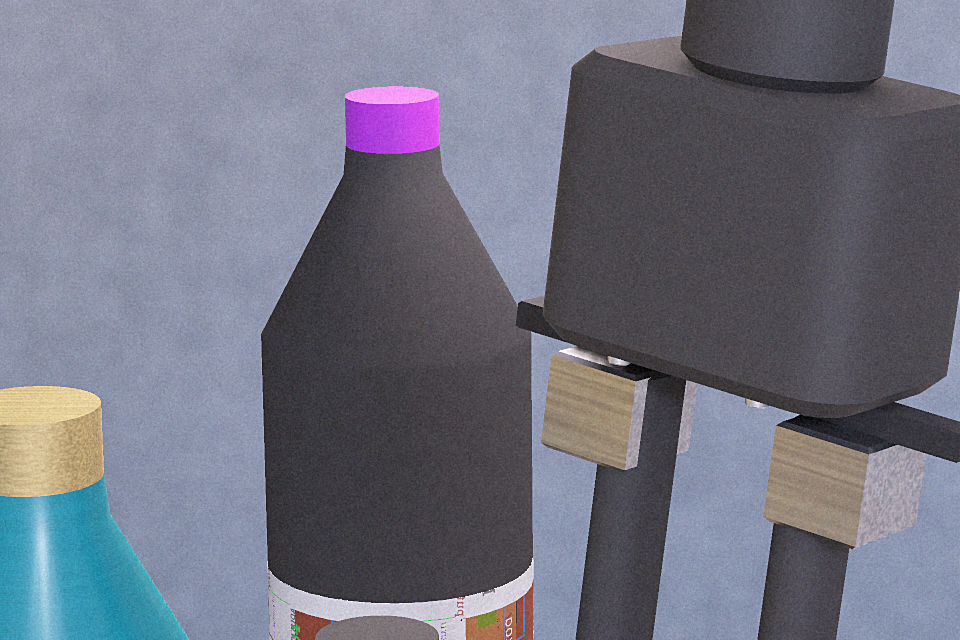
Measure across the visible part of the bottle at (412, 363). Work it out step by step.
True size ≈ 8.6 cm
Opposite edges: (262, 365), (530, 362)
Size in pixels = √((530 - 262)² + (365 - 362)²) = 268 px
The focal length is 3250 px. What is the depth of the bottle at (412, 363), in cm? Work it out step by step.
Distance = focal length · true size / size in pixels = 3250 · 8.6 / 268 = 104.3 cm
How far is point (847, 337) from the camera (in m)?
0.631
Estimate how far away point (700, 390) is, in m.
3.631
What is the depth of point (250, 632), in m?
3.784
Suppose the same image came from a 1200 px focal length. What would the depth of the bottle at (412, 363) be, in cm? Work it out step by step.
Distance = focal length · true size / size in pixels = 1200 · 8.6 / 268 = 38.5 cm
